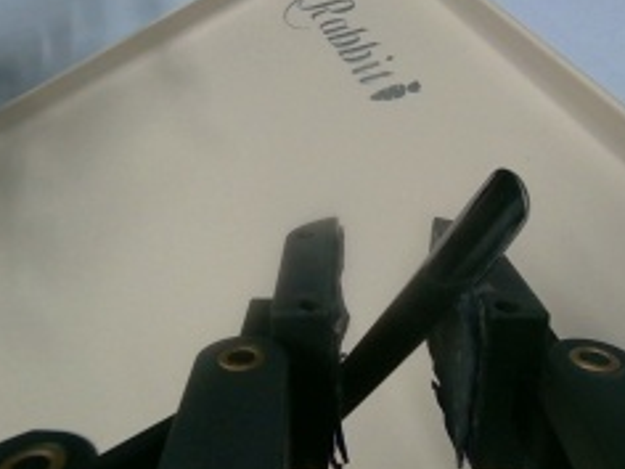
The camera sees the dark handle at 456,255 at a depth of 7.1 centimeters.
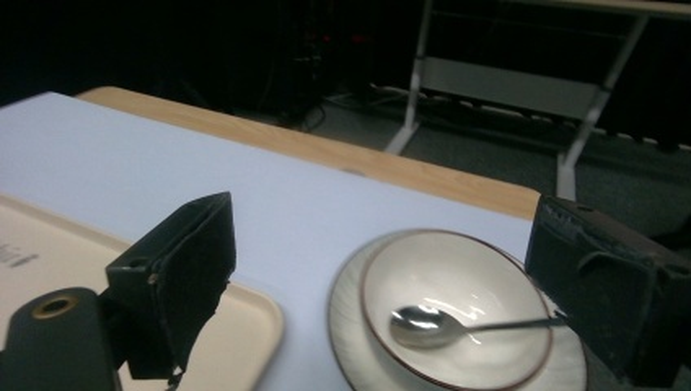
The camera sees the point at 268,248 at a depth of 34.3 centimeters.
